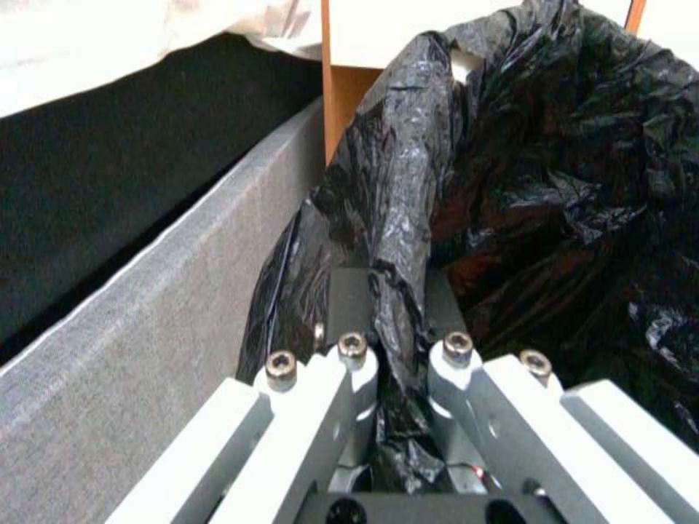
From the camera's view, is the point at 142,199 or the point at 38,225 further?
the point at 142,199

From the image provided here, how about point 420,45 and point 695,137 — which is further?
point 695,137

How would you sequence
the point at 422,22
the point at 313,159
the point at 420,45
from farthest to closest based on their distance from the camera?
1. the point at 313,159
2. the point at 422,22
3. the point at 420,45

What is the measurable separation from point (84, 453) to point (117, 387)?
0.139 feet

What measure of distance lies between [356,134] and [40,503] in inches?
12.02

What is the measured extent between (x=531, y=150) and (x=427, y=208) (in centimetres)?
9.9

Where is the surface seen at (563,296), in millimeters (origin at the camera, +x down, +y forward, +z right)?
(16, 216, 132)

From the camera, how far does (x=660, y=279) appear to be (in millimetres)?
194

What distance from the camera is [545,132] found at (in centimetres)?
17.2

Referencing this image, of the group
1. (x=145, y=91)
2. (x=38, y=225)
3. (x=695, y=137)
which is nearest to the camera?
(x=695, y=137)

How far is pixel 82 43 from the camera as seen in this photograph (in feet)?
0.740

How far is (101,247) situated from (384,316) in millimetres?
308

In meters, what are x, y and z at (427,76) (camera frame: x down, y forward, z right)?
(-0.049, 0.123, 0.027)

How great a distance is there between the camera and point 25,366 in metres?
0.244

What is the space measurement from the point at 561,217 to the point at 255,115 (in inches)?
17.44

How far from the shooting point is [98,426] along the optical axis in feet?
0.950

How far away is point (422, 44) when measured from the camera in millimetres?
130

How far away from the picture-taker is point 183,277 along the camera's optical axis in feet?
1.197

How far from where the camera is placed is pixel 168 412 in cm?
36.8

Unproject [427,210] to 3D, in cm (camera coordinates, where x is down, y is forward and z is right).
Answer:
(-1.2, 11.0, 2.5)

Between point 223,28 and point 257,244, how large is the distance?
0.735 feet

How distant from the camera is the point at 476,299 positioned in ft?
0.698
